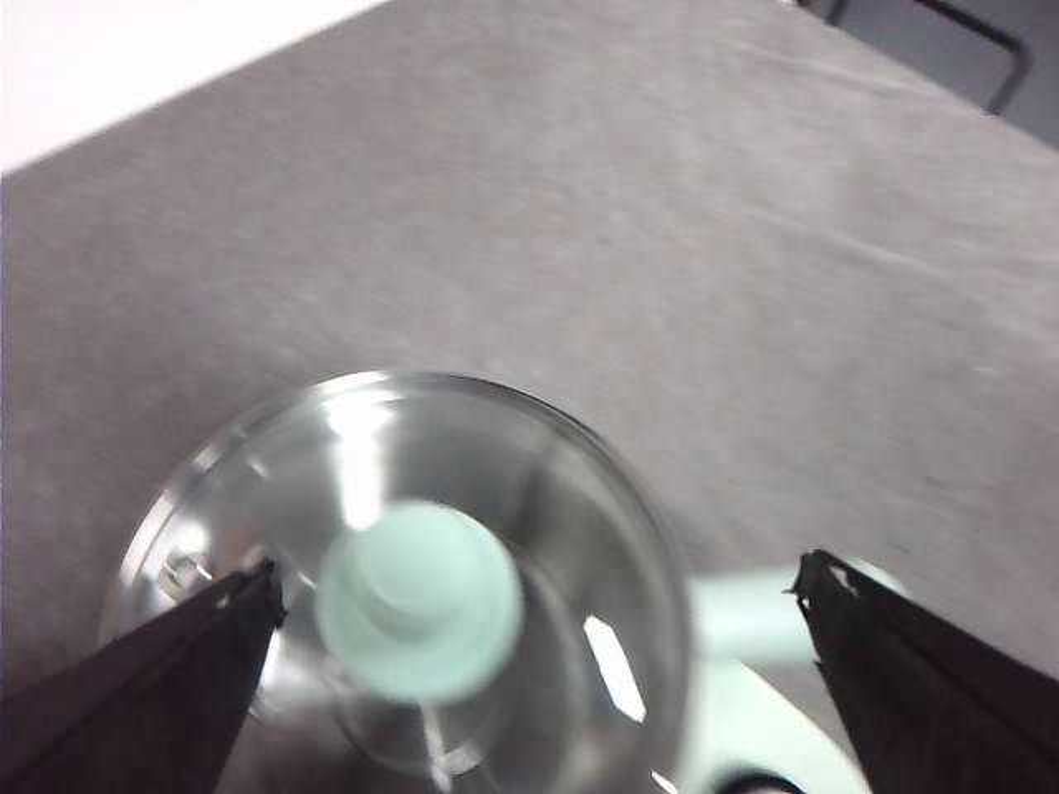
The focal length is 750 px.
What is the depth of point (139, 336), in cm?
41.4
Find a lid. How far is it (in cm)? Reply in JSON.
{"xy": [483, 636], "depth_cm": 18.7}
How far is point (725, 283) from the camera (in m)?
0.50
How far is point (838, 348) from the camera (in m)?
0.48
